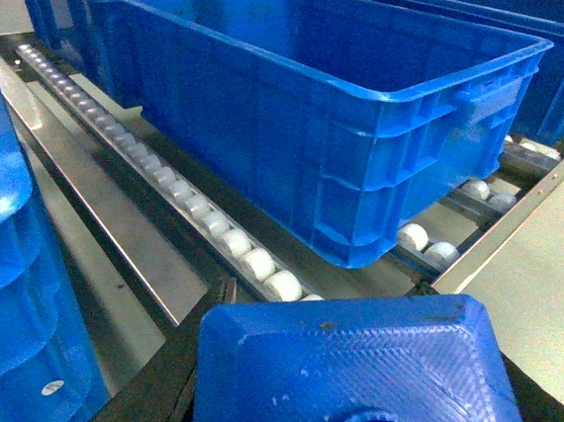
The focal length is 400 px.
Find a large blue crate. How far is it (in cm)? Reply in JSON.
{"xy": [342, 110], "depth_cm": 28.9}
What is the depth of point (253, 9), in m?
0.661
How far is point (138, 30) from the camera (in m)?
0.495
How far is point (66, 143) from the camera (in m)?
0.488
